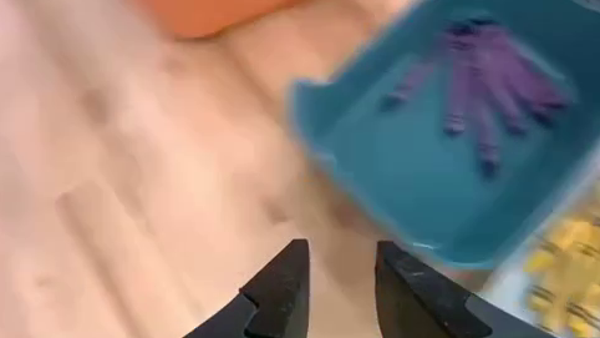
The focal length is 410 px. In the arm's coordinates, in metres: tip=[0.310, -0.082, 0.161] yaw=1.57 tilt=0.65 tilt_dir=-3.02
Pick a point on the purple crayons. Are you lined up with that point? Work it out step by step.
Purple crayons: at (488, 79)
Going straight down, the gripper lands at: (350, 294)
Gap right in the image ≈ 0.105 m
Gap up in the image ≈ 0.152 m
Image right, in the arm's axes = (cos(yaw), sin(yaw)) = (cos(1.57), sin(1.57)) = (0.001, 1.000)
Image up, in the arm's axes = (-sin(yaw), cos(yaw)) = (-1.000, 0.001)
Move = gap right × image right + gap up × image up = 0.105 × (0.001, 1.000) + 0.152 × (-1.000, 0.001) = (-0.152, 0.105) m
Target = tip + move = (0.310, -0.082) + (-0.152, 0.105) = (0.158, 0.023) m
Distance to move = √((-0.152)² + 0.105²) = 0.185 m
Lined up (within 0.02 m)? 0.185 ≥ 0.02, so no
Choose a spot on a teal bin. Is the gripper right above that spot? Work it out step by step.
Teal bin: at (501, 110)
Going straight down, the gripper lands at: (350, 294)
Gap right in the image ≈ 0.112 m
Gap up in the image ≈ 0.127 m
Image right, in the arm's axes = (cos(yaw), sin(yaw)) = (cos(1.57), sin(1.57)) = (0.001, 1.000)
Image up, in the arm's axes = (-sin(yaw), cos(yaw)) = (-1.000, 0.001)
Move = gap right × image right + gap up × image up = 0.112 × (0.001, 1.000) + 0.127 × (-1.000, 0.001) = (-0.127, 0.112) m
Target = tip + move = (0.310, -0.082) + (-0.127, 0.112) = (0.183, 0.030) m
Distance to move = √((-0.127)² + 0.112²) = 0.169 m
Lined up (within 0.02 m)? 0.169 ≥ 0.02, so no
